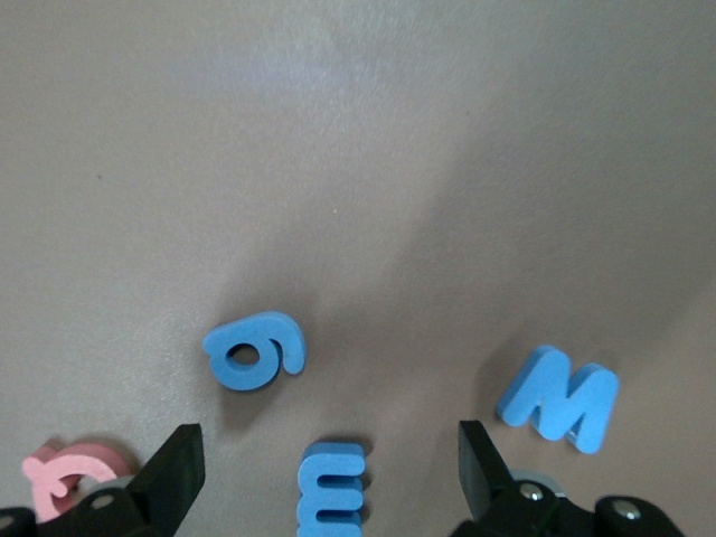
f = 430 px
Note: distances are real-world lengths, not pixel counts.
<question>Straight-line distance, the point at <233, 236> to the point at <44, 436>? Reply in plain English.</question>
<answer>Between the point at <233, 236> and the point at <44, 436>, the distance is 4.1 inches.</answer>
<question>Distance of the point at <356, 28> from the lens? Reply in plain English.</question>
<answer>Seen from the camera, the point at <356, 28> lies at a depth of 5.6 inches.</answer>
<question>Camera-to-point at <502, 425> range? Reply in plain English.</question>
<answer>The distance from the camera to the point at <502, 425> is 6.4 inches.</answer>
